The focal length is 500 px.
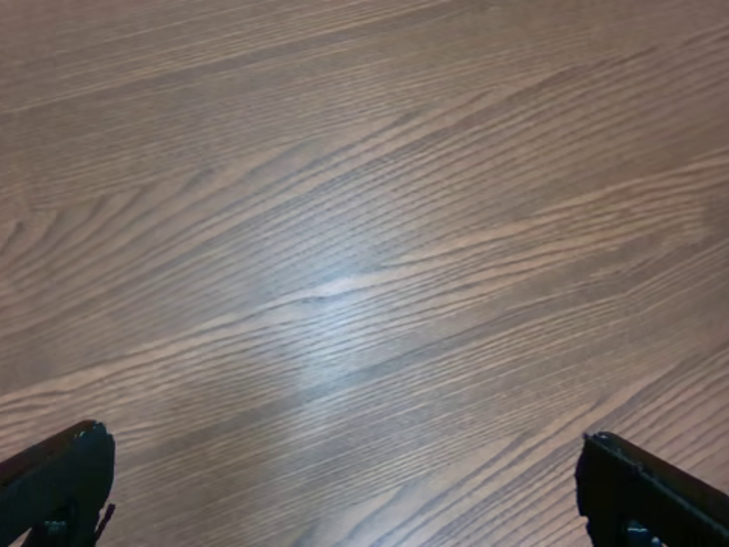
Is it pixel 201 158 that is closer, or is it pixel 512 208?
pixel 201 158

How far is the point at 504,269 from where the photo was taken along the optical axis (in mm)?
420

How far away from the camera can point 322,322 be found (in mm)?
385

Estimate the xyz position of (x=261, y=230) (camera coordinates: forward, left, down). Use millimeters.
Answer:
(392, 82, -34)

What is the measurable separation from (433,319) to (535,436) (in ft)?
0.402

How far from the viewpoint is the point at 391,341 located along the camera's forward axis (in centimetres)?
39.1

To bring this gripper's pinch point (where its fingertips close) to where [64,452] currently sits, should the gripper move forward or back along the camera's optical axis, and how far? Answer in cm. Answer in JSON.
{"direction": "back", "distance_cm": 1.7}

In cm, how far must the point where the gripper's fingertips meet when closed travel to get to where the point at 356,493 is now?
29.7

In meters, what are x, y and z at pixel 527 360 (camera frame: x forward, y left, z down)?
(0.407, -0.133, 0.071)

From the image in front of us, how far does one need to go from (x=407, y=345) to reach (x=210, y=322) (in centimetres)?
15.4

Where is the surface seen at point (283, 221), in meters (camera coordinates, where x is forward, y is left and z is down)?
(0.397, 0.066, -0.042)

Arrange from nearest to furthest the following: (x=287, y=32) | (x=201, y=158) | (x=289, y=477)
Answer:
(x=289, y=477), (x=201, y=158), (x=287, y=32)

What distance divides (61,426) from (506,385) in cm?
33.4

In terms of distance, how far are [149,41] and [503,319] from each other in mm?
378

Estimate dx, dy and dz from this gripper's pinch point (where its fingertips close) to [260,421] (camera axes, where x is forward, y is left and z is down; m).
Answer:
(0.267, 0.073, 0.076)

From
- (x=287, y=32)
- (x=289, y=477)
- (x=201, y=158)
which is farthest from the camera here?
(x=287, y=32)

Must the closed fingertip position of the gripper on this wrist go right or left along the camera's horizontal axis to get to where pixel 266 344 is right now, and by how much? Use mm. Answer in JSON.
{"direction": "left", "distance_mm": 71}

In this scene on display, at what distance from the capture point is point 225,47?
1.378 ft

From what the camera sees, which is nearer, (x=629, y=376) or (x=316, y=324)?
(x=316, y=324)

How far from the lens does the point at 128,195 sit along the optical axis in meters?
0.380

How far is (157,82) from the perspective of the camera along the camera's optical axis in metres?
0.403

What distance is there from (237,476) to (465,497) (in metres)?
0.172

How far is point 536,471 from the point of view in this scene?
38.9cm

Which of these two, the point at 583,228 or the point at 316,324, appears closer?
the point at 316,324

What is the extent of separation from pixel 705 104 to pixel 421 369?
39.3 cm

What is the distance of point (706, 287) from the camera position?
0.449 m

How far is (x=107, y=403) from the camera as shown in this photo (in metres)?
0.347
